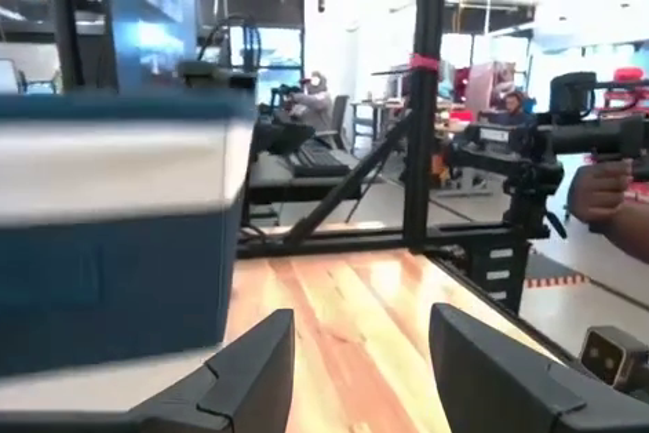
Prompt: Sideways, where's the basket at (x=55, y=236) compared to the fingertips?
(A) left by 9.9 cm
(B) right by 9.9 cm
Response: A

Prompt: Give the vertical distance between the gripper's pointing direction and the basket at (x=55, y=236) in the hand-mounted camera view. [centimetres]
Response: up by 1.0 cm

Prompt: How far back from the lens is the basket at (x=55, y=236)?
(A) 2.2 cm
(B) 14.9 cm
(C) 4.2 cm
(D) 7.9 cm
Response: B

